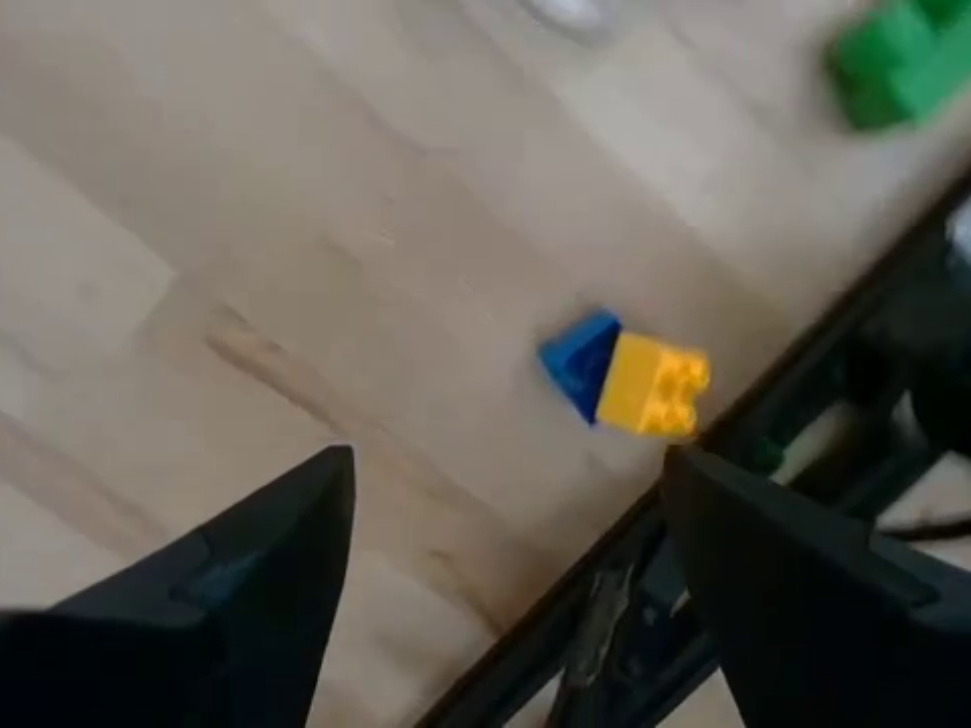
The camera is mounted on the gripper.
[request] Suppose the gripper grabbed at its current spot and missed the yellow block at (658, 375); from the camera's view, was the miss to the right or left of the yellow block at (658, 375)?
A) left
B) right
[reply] A)
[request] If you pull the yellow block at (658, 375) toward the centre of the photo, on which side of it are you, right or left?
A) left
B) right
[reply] A)
